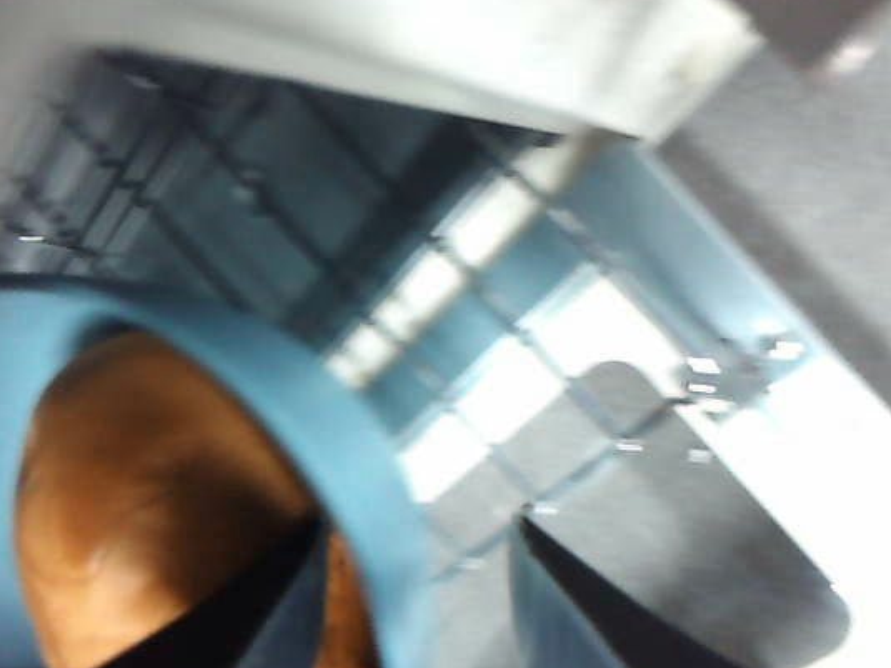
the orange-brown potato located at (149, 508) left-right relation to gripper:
left
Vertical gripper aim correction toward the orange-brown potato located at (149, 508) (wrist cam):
up
